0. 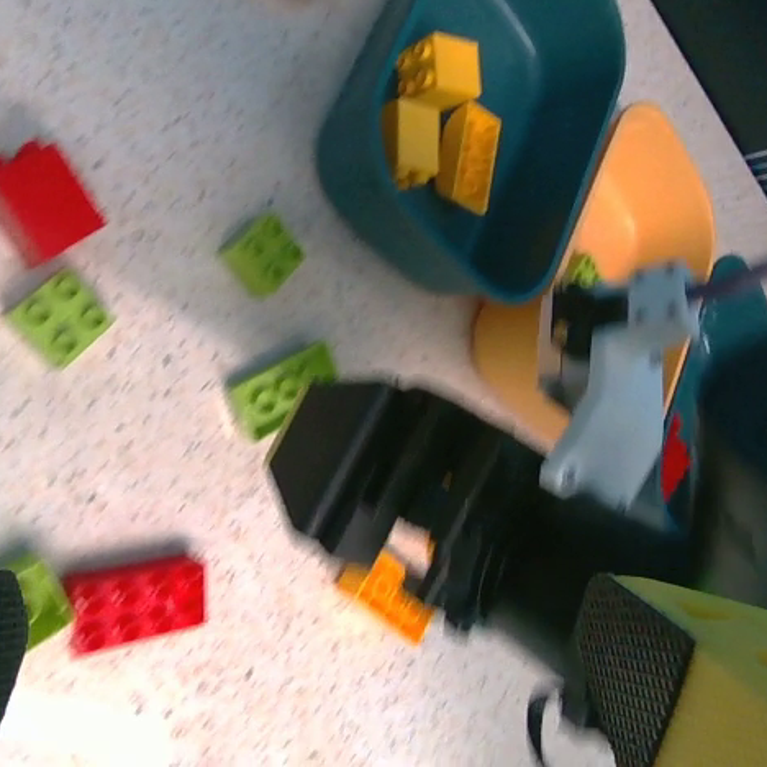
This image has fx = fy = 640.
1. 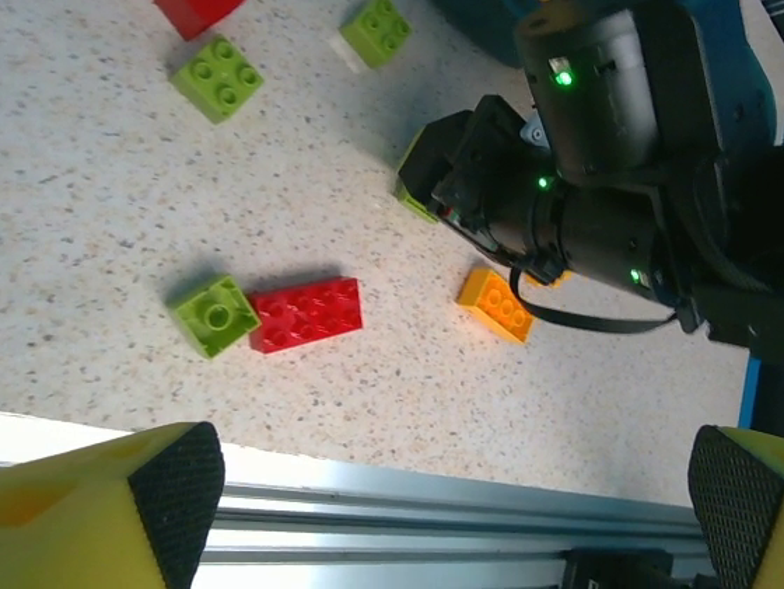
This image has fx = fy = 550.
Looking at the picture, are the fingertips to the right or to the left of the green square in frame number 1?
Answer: right
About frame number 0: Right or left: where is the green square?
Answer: left
